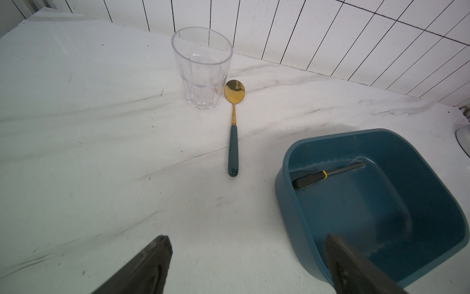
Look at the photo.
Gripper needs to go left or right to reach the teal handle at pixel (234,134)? Left.
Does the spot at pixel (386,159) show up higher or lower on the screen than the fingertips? Higher.
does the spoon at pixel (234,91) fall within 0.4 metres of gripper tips Yes.
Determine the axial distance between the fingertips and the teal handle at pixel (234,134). 185 millimetres.
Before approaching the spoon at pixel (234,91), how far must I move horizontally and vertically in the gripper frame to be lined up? Left: 15 millimetres and up: 38 millimetres.
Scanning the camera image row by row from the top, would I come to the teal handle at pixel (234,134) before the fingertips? Yes.
